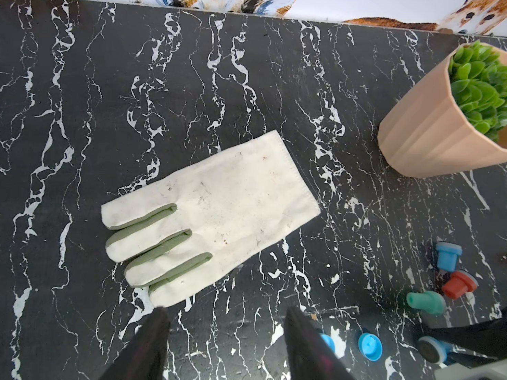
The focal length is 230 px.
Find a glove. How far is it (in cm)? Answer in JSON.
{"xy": [220, 209], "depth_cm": 29.0}
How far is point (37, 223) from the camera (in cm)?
26.4
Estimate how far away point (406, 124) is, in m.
0.30
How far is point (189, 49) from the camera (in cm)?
35.9
